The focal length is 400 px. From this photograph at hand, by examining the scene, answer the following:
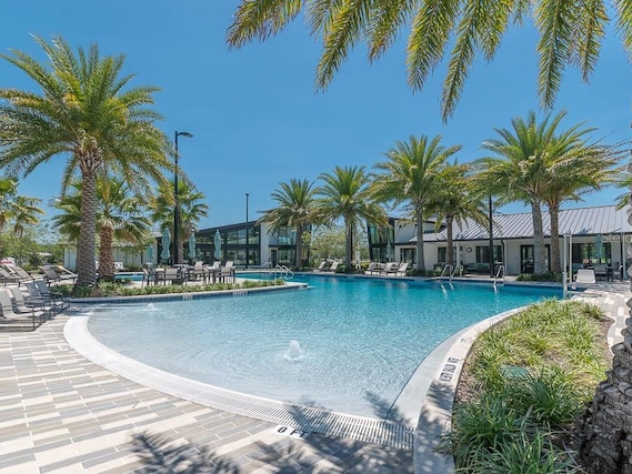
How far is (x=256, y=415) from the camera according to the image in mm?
4113

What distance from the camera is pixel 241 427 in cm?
381

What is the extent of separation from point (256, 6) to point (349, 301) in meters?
12.2

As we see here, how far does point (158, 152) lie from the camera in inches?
613

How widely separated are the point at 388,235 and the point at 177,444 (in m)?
37.8

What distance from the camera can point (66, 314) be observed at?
10.7m

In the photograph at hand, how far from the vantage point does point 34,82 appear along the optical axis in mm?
13418

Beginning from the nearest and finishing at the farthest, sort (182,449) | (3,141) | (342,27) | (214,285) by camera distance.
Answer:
(182,449), (342,27), (3,141), (214,285)

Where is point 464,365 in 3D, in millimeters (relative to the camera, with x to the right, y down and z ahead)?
(2071, 1797, 5585)

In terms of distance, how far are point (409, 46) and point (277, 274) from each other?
87.7ft

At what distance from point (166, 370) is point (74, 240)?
22.7m

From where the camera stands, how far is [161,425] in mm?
3812

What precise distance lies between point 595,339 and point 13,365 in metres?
9.40

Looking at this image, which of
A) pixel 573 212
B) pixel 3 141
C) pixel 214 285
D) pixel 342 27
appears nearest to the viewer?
pixel 342 27

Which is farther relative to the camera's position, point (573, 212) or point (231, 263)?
point (573, 212)

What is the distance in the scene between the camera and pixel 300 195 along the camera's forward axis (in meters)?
34.5

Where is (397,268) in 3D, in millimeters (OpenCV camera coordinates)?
(5955, 2302, 29454)

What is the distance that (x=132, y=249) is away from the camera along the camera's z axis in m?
32.5

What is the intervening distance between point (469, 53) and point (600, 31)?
79.1 inches

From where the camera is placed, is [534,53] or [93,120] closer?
[534,53]

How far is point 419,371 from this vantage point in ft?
17.8

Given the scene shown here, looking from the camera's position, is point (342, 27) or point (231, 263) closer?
point (342, 27)

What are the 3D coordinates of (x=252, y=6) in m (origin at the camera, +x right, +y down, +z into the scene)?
(-0.88, -3.21, 5.54)
